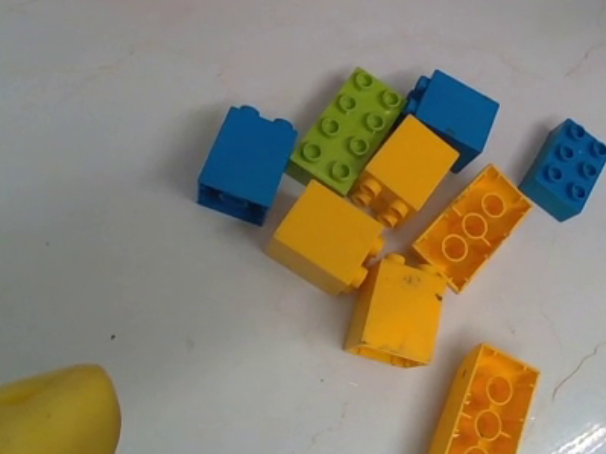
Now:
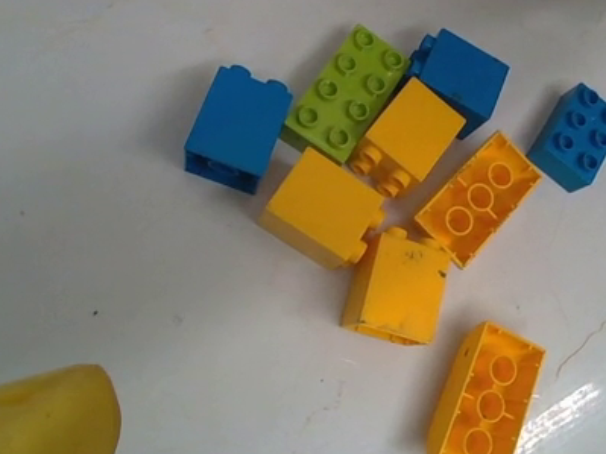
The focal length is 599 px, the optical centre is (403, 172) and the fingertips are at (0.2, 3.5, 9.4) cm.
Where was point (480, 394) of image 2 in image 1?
[478, 413]
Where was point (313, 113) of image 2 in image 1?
[317, 148]
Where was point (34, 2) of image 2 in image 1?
[61, 51]
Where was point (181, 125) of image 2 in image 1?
[194, 161]
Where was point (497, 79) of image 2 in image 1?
[488, 116]
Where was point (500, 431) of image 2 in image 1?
[497, 450]
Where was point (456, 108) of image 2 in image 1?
[450, 143]
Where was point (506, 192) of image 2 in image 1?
[499, 221]
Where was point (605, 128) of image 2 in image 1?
[592, 160]
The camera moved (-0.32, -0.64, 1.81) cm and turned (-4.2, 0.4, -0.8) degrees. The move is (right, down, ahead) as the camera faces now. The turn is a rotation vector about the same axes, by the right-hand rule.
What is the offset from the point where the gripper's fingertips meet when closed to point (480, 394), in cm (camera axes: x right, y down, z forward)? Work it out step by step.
Same point in image 1: (478, 413)
Lens distortion: small
Without the rotation = (478, 413) rotated by (4.2, -0.4, 0.8) degrees = (469, 364)
Parallax in y = 364 - 394 = -30 px
Pixels from centre = 364 - 172 = 192 px
Depth = (focal length * move down - pixels from centre * move ahead) / parallax = (599 * (-0.64) - 192 * 1.81) / (-30) = (-383.36 - 347.52) / (-30) = -730.88 / (-30) = 24.4 cm
Right of the camera = (x - centre x) * depth / focal length = (480 - 403) * 24.4 / 599 = 3.1 cm
Down from the camera = (y - centre y) * depth / focal length = (394 - 172) * 24.4 / 599 = 9.0 cm
Offset = (right, down, depth) - fingertips = (3.1, 9.0, 24.4) - (0.2, 3.5, 9.4) = (2.9, 5.5, 15.0) cm
Would closing now pinch that exact spot? no
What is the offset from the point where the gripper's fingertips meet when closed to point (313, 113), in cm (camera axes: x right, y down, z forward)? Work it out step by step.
Same point in image 1: (317, 148)
Lens distortion: small
Without the rotation = (317, 148) rotated by (4.2, -0.4, 0.8) degrees = (313, 103)
Parallax in y = 103 - 113 = -10 px
Pixels from centre = 103 - 172 = -69 px
Depth = (focal length * move down - pixels from centre * move ahead) / parallax = (599 * (-0.64) - (-69) * 1.81) / (-10) = (-383.36 - (-124.89)) / (-10) = -258.47 / (-10) = 25.8 cm
Right of the camera = (x - centre x) * depth / focal length = (313 - 403) * 25.8 / 599 = -3.9 cm
Down from the camera = (y - centre y) * depth / focal length = (113 - 172) * 25.8 / 599 = -2.5 cm
Offset = (right, down, depth) - fingertips = (-3.9, -2.5, 25.8) - (0.2, 3.5, 9.4) = (-4.1, -6.0, 16.4) cm
Would closing now pinch that exact spot? no
